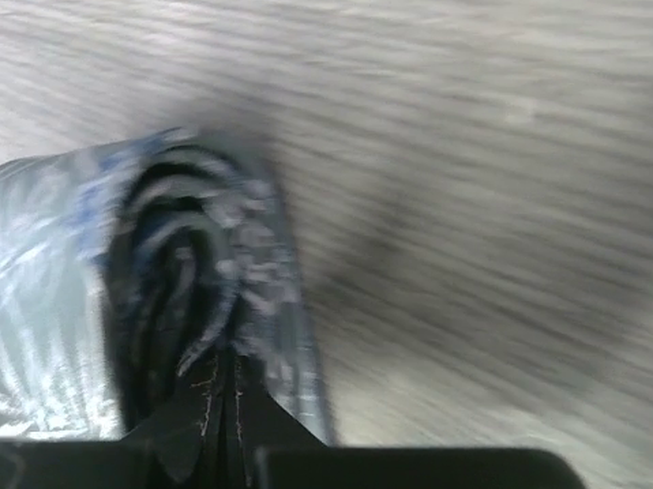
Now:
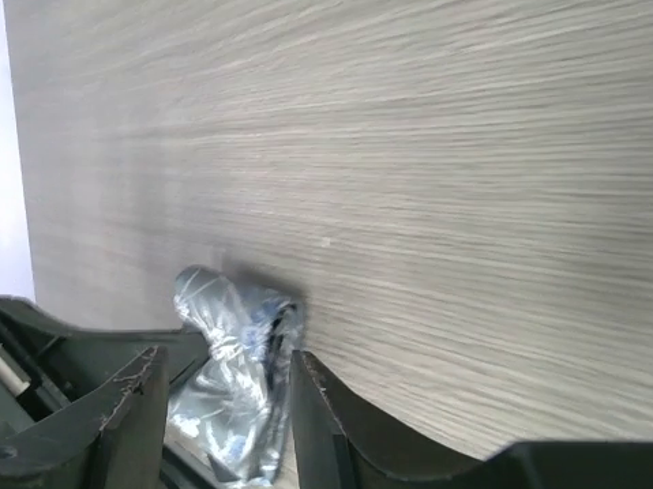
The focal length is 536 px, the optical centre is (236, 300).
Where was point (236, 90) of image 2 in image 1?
out of view
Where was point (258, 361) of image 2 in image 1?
moved
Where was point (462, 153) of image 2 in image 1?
out of view
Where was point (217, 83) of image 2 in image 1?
out of view
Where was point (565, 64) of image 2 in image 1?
out of view
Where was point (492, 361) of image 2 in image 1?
out of view
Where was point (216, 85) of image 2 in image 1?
out of view
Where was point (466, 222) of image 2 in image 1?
out of view
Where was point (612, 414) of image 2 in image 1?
out of view
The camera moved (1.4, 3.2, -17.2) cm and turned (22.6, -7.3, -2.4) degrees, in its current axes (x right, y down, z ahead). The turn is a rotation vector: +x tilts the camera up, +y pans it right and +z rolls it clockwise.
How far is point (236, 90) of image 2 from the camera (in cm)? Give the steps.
Match in image 1: out of view, so can't triangulate
Depth by eye ~ 28.7 cm
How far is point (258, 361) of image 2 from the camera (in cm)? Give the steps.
Match in image 1: it moved, so can't triangulate
Depth by eye ~ 27.6 cm
